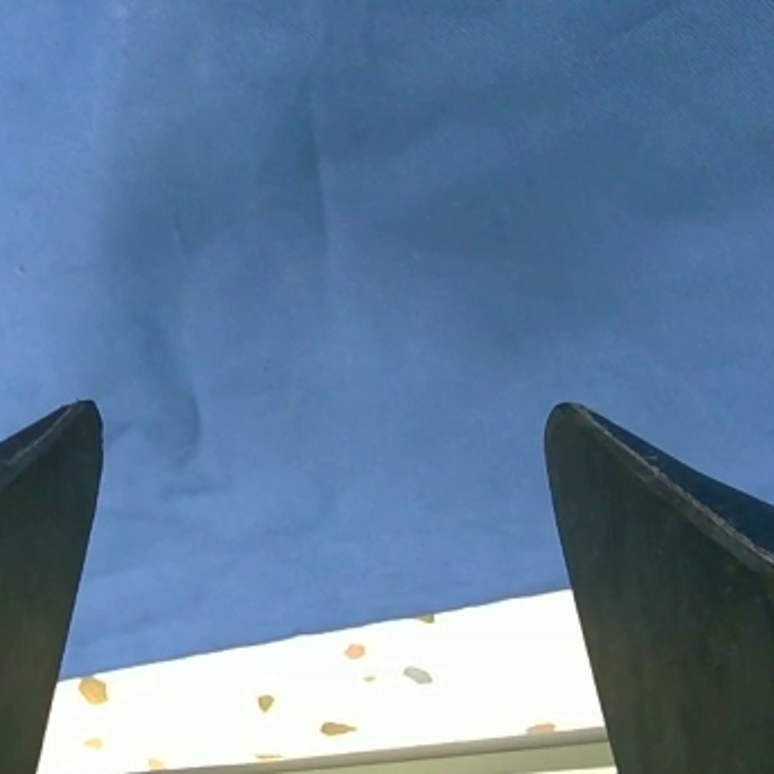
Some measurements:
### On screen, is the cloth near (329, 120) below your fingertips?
No.

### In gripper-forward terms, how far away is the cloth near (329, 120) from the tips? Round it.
Roughly 7 centimeters ahead of the tips.

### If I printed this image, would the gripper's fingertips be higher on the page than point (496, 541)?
Yes.

